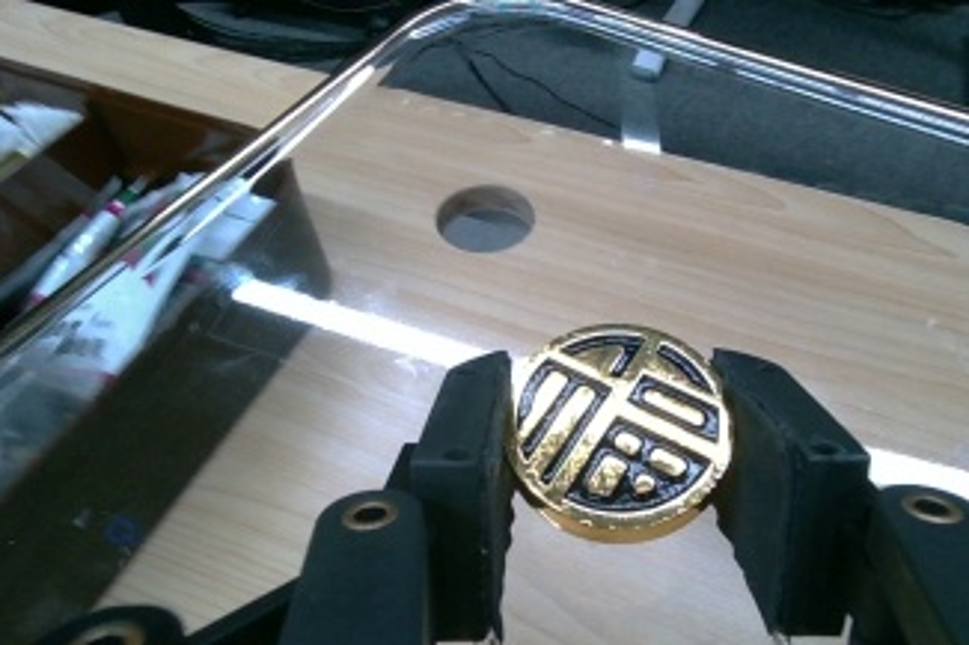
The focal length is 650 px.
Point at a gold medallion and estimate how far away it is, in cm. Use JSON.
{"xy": [619, 450], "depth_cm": 8.7}
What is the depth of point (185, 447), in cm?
23.5
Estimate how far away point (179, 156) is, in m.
0.29
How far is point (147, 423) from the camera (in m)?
0.21
